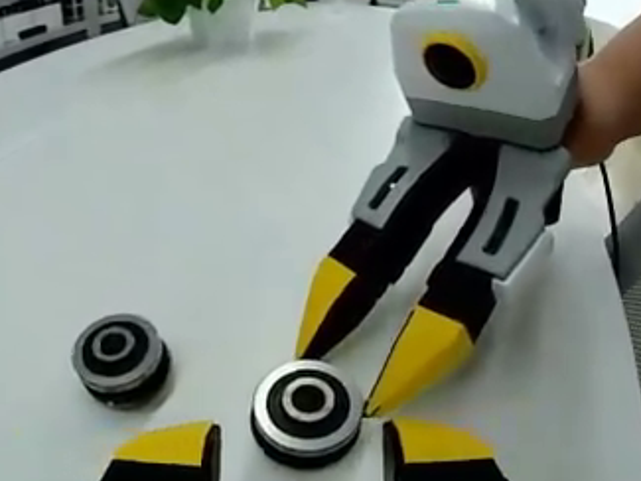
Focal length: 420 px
Let me know the depth of point (135, 434). In centimetres, please.
14.7 cm
distance camera point (298, 26)
In centimetres, please.
97.6 cm
Along the viewing direction, how far away is point (592, 16)? In centimetres, please.
404.0 cm
Tell which is farther away: point (275, 239) or point (158, 434).
point (275, 239)
